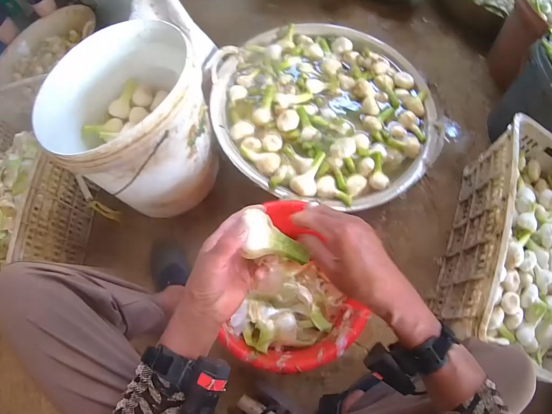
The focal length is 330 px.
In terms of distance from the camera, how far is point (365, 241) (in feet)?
1.028

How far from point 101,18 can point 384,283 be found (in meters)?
1.152

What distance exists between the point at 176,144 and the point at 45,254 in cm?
41.2

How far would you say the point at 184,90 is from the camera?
498 millimetres

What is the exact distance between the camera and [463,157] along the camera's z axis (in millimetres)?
865

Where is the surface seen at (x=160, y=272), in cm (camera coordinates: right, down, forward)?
(-27.0, 15.1, 73.7)

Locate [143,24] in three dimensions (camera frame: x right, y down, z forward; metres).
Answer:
(-0.255, -0.379, 0.560)

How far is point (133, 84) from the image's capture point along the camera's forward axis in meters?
0.701

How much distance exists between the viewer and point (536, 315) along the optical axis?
499mm

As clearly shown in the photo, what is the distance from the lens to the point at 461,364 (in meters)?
0.277

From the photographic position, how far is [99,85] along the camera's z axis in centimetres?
61.1

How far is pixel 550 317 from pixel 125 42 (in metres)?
1.049

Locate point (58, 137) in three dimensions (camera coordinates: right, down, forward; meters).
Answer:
(-0.429, -0.152, 0.551)

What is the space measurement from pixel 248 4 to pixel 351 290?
3.601 ft

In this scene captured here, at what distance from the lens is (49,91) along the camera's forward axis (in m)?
0.490

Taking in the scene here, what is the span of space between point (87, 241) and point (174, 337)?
0.623 metres

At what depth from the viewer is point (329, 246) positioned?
1.034ft
